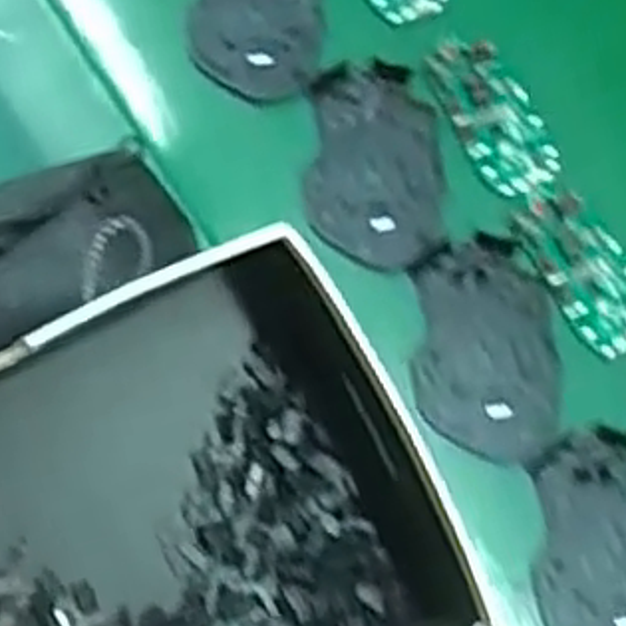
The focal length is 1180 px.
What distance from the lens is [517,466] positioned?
1.921 feet

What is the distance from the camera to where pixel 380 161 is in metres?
0.641

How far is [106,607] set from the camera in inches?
20.44

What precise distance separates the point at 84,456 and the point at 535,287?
251 millimetres

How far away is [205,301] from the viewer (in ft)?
1.758

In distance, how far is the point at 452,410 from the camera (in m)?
0.597

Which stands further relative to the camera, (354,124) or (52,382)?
(354,124)

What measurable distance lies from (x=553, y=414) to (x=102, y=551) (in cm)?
23.2

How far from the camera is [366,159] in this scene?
64.0cm

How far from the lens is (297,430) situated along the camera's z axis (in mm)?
529

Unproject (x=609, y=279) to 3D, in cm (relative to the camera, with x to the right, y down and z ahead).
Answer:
(15.4, -1.7, 62.7)

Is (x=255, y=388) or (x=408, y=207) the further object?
(x=408, y=207)

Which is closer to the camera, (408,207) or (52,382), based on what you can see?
(52,382)

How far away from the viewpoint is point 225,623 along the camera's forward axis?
0.526 metres

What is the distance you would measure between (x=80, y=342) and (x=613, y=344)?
0.893ft

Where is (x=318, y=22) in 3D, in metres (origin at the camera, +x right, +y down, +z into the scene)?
(0.003, -0.163, 0.671)

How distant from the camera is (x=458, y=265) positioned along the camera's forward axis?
62.0 cm

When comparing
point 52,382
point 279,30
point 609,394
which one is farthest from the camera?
point 279,30

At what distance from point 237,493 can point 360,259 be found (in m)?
0.152

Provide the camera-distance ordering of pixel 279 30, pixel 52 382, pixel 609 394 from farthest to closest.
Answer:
pixel 279 30, pixel 609 394, pixel 52 382

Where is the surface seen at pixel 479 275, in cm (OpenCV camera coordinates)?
(8.6, -1.9, 62.0)

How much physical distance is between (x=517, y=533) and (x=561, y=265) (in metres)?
0.143

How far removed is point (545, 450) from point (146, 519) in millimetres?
201
